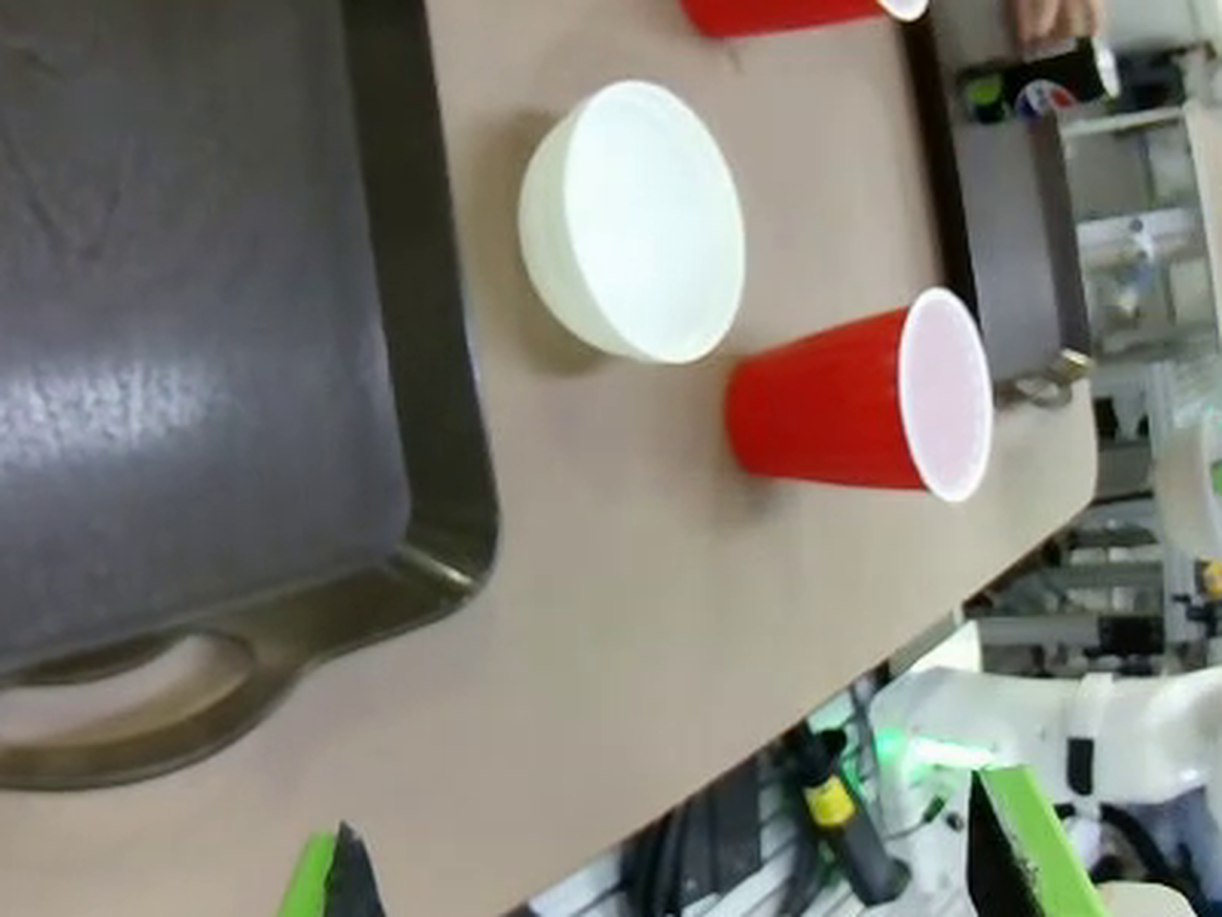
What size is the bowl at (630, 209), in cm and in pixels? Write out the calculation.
Actual size ≈ 10.7 cm
Edges: (632, 84), (632, 359)
Size in the image = 359 - 84 = 275 px
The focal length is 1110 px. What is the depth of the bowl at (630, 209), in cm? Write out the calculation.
Distance = focal length × actual size / size in the image = 1110 × 10.7 / 275 = 43.2 cm
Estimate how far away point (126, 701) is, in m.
0.29
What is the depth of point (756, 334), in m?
0.56
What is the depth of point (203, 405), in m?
0.33
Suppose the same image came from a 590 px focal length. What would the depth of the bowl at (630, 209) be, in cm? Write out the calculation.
Distance = focal length × actual size / size in the image = 590 × 10.7 / 275 = 23.0 cm
